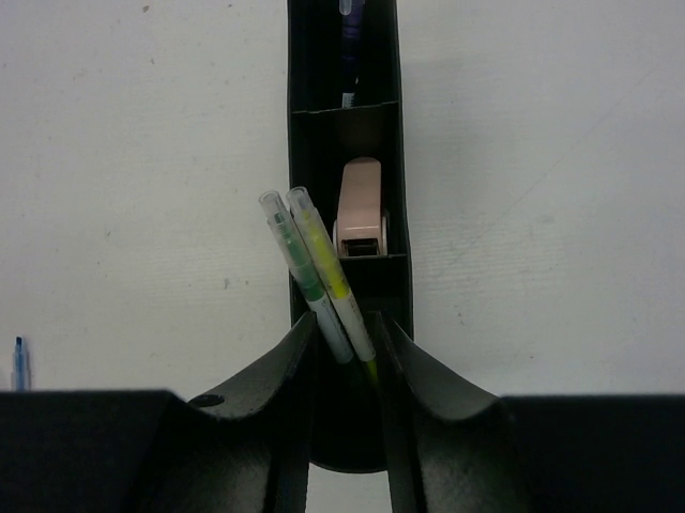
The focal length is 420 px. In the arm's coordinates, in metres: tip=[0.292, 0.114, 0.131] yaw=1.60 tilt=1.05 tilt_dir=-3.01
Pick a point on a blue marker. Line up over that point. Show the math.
Blue marker: pixel (19, 362)
Going straight down, the gripper lands at: (357, 316)
Offset right in the picture ~ -0.261 m
Offset up in the picture ~ -0.030 m
Picture right, in the arm's axes = (cos(yaw), sin(yaw)) = (cos(1.60), sin(1.60)) = (-0.029, 1.000)
Picture up, in the arm's axes = (-sin(yaw), cos(yaw)) = (-1.000, -0.029)
Move = offset right * picture right + offset up * picture up = -0.261 * (-0.029, 1.000) + (-0.030) * (-1.000, -0.029) = (0.038, -0.260) m
Target = tip + move = (0.292, 0.114) + (0.038, -0.260) = (0.330, -0.146) m
Distance to move = sqrt(0.038**2 + (-0.260)**2) = 0.263 m
Lined up already (within 0.02 m)? 0.263 >= 0.02, so no
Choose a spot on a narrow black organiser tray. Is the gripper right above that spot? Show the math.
Narrow black organiser tray: pixel (329, 134)
Going straight down, the gripper lands at: (357, 316)
Offset right in the picture ~ -0.017 m
Offset up in the picture ~ 0.091 m
Picture right, in the arm's axes = (cos(yaw), sin(yaw)) = (cos(1.60), sin(1.60)) = (-0.029, 1.000)
Picture up, in the arm's axes = (-sin(yaw), cos(yaw)) = (-1.000, -0.029)
Move = offset right * picture right + offset up * picture up = -0.017 * (-0.029, 1.000) + 0.091 * (-1.000, -0.029) = (-0.091, -0.020) m
Target = tip + move = (0.292, 0.114) + (-0.091, -0.020) = (0.201, 0.094) m
Distance to move = sqrt((-0.091)**2 + (-0.020)**2) = 0.093 m
Lined up (within 0.02 m)? 0.093 >= 0.02, so no
